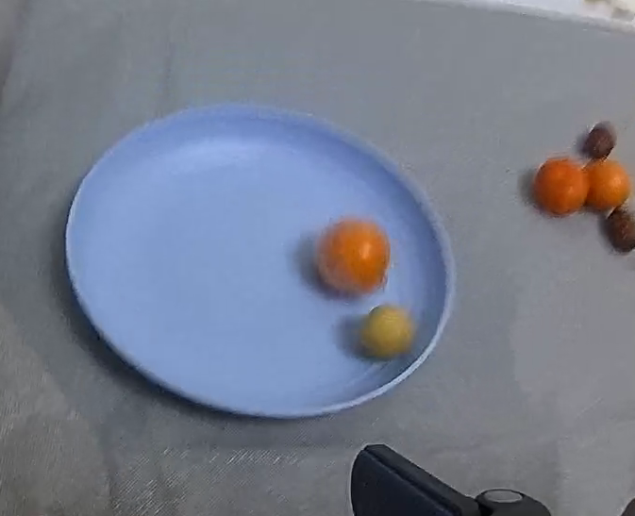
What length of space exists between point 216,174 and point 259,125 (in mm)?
41

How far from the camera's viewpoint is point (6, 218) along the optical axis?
13.77 inches

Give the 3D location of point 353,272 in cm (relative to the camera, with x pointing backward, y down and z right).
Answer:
(-34.5, 0.7, 1.8)

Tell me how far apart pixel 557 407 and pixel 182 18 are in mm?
374

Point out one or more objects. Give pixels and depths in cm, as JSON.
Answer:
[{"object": "yellow fruit", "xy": [385, 332], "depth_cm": 33.3}, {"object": "blue plate", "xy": [207, 255], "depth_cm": 35.8}, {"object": "grey sheet", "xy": [338, 45], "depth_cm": 51.5}]

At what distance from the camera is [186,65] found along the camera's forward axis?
1.527 feet

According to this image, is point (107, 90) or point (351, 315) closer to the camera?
point (351, 315)

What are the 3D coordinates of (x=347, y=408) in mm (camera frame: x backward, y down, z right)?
(-325, 70, 16)

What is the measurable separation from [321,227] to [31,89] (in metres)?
0.210

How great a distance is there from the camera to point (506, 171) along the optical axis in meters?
0.460

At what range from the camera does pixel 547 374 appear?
0.363m

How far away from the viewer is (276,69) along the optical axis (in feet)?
1.577

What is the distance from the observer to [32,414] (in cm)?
26.4

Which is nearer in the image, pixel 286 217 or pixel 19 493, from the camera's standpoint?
pixel 19 493

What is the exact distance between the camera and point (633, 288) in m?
0.419

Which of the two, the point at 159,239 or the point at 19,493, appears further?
the point at 159,239

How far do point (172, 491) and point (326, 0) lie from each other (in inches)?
16.45

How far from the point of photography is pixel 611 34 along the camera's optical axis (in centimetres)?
62.0
